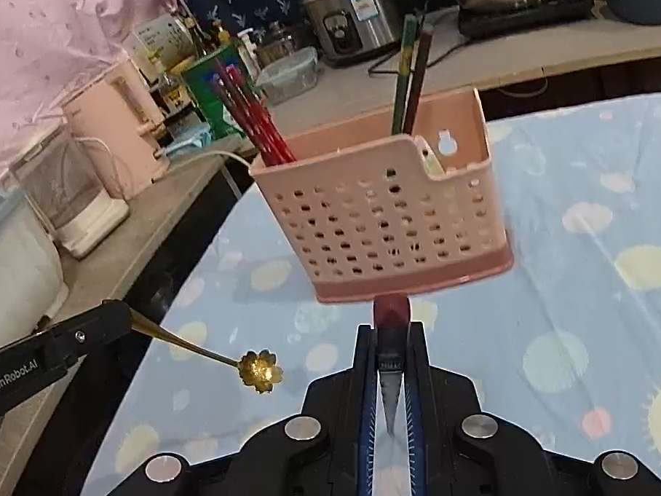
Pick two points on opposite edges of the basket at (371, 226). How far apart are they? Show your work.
True size ≈ 17.8 cm
Edge pixels: (283, 230), (493, 177)
Size in pixels = sqrt((493 - 283)^2 + (230 - 177)^2) = 217 px
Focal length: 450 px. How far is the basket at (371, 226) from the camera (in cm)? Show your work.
Distance from the camera = focal length * true size / size in pixels = 450 * 17.8 / 217 = 36.9 cm
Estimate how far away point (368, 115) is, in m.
0.365
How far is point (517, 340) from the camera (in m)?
0.314
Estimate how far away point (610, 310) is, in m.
0.301
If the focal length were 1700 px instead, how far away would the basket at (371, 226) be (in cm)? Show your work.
Distance from the camera = focal length * true size / size in pixels = 1700 * 17.8 / 217 = 139.4 cm
